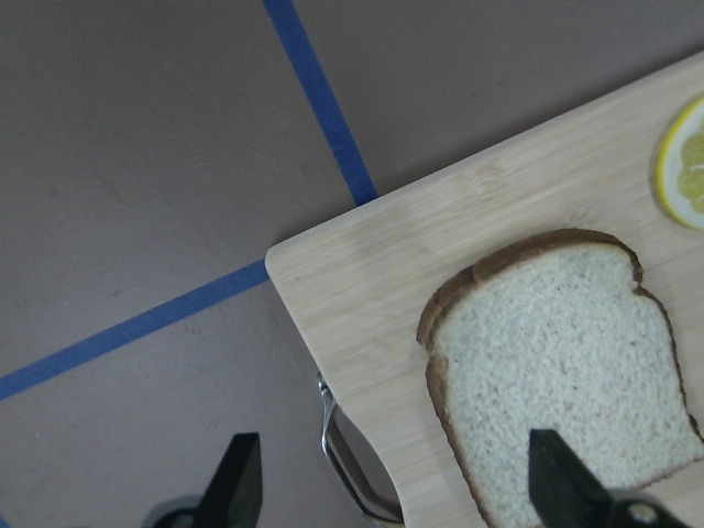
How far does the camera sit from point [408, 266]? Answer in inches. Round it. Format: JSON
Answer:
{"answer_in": 8}
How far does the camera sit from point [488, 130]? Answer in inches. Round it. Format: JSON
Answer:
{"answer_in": 8}
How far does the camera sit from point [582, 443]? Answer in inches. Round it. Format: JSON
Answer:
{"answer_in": 9}
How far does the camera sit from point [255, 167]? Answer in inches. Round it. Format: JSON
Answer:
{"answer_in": 8}
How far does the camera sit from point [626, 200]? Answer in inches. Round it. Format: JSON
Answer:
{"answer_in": 8}
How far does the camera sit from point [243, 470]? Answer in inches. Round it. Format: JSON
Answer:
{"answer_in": 5}
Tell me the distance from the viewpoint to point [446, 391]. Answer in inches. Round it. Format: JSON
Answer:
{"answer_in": 8}
